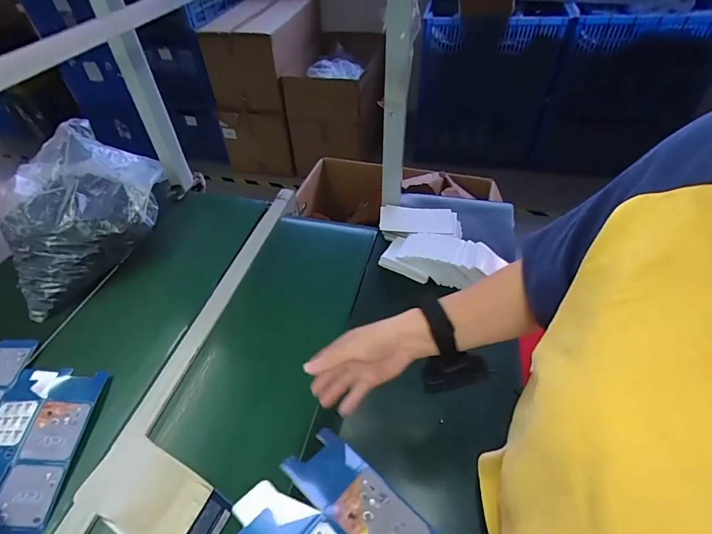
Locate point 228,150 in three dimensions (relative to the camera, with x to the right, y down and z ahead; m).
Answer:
(-0.698, -0.633, 2.003)

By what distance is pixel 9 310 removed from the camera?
0.73m

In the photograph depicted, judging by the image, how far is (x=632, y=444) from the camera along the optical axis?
0.20 meters

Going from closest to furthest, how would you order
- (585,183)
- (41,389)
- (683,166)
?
(683,166) < (41,389) < (585,183)

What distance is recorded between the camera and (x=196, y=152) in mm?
1948

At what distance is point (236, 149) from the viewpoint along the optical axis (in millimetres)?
1994

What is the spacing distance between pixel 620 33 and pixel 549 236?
5.603 ft

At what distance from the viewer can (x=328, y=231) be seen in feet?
2.94

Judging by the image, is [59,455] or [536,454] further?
[59,455]

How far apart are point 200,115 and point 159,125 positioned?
1.12 m

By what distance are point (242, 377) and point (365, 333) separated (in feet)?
1.09

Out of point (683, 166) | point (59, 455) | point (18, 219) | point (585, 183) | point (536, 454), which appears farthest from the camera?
point (585, 183)

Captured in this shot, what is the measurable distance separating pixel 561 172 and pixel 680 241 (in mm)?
1981

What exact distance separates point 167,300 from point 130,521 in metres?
0.54

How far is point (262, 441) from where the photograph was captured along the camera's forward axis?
0.64 meters

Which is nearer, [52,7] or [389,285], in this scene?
[389,285]

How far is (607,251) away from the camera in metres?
0.24

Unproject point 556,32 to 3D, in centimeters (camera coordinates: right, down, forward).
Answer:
(85.7, -101.3, 165.3)

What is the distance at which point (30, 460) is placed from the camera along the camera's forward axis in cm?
53.6

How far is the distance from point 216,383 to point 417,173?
3.244 ft

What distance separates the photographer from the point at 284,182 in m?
2.11

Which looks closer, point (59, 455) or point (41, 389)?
point (59, 455)

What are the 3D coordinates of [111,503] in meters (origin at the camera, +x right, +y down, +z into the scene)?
(-0.326, 0.313, 0.501)
